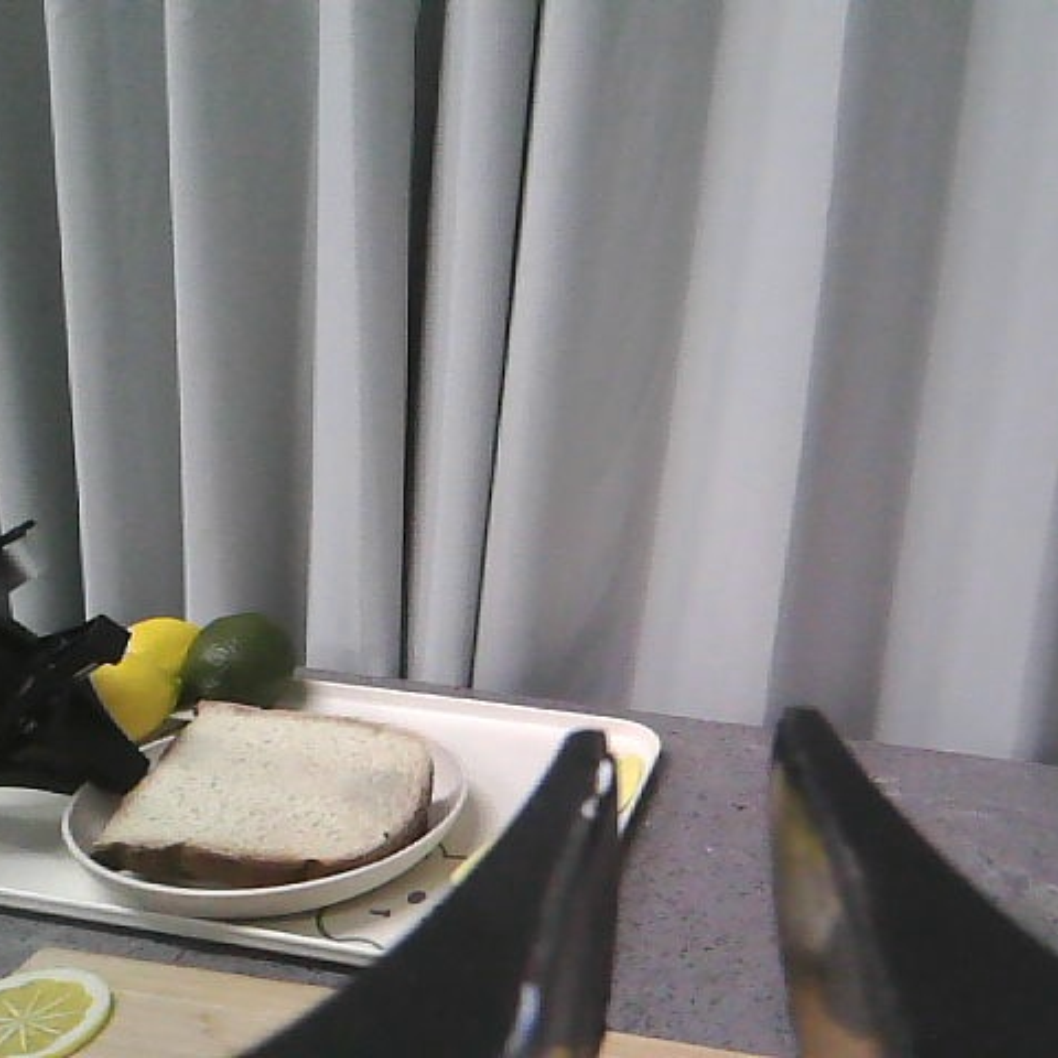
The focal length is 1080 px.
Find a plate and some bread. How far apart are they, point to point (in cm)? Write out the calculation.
Plate: at (89, 810), depth ≈ 54.2 cm
Bread: at (261, 794), depth ≈ 53.5 cm
Offset across the image ≈ 8.8 cm
Depth offset = 54.2 - 53.5 = 0.7 cm
Straight-line distance = sqrt(offset across the image^2 + depth offset^2) = sqrt(8.8^2 + 0.7^2) = 8.8 cm
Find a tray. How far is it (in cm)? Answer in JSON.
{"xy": [501, 739], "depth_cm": 70.9}
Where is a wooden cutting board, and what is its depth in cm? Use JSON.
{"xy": [173, 1012], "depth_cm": 43.2}
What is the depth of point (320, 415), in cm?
77.8
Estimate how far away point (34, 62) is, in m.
0.785
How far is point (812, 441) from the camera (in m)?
0.728
